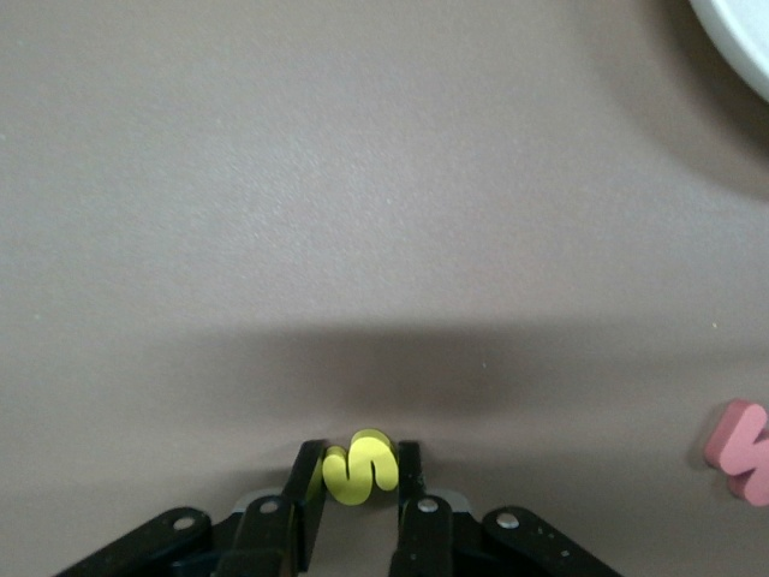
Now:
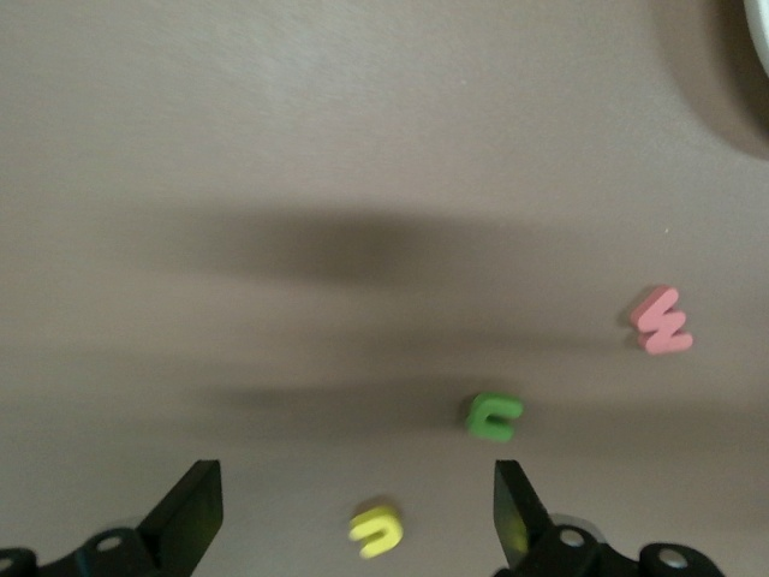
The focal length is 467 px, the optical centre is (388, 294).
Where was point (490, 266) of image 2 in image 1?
[484, 420]
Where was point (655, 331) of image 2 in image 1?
[752, 470]
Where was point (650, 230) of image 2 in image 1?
[691, 328]
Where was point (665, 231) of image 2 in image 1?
[712, 326]
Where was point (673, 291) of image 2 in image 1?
[755, 408]
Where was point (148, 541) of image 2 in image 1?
on the gripper
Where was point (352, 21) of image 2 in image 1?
[242, 164]
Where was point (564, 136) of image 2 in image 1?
[535, 236]
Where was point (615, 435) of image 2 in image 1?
out of view
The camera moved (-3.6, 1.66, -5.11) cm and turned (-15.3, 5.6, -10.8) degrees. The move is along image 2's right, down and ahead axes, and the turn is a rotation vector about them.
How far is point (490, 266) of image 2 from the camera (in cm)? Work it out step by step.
Match in image 1: (484, 420)
Lens distortion: small
Corrected for the turn = (484, 420) rotated by (15.3, -5.6, 10.8) degrees = (422, 303)
Disparity in x = 422 − 490 = -68 px
Pixels from centre = 422 − 388 = 34 px
Depth = (focal length × move right − pixels from centre × move ahead) / disparity = (467 × (-3.6) − 34 × (-5.11)) / (-68) = (-1681.2 − (-173.74)) / (-68) = -1507.46 / (-68) = 22.2 cm
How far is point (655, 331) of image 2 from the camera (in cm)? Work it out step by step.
Match in image 1: (752, 470)
Lens distortion: small
Corrected for the turn = (752, 470) rotated by (15.3, -5.6, 10.8) degrees = (639, 383)
Disparity in y = 383 − 331 = 52 px
Pixels from centre = 383 − 294 = 89 px
Depth = (focal length × move down − pixels from centre × move ahead) / disparity = (467 × 1.66 − 89 × (-5.11)) / 52 = (775.22 − (-454.79)) / 52 = 1230.01 / 52 = 23.7 cm
